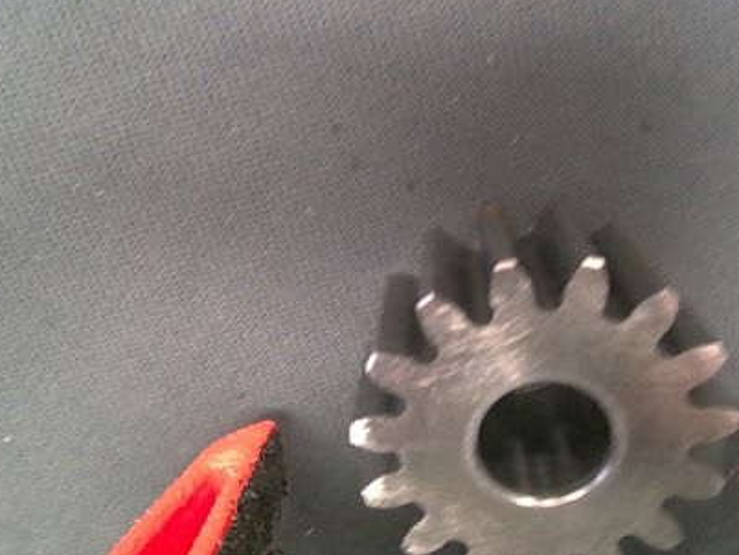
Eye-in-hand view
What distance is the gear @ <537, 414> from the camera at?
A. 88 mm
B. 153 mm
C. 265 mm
A.

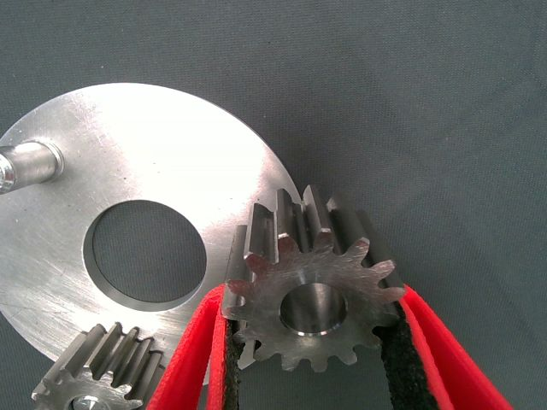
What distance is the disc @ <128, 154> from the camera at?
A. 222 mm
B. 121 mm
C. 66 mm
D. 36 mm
B.

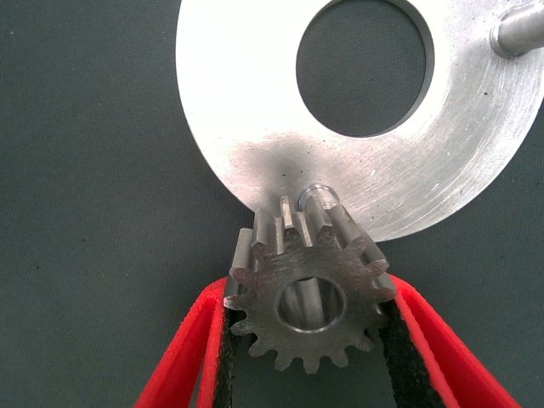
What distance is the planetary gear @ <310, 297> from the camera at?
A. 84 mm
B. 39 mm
A.

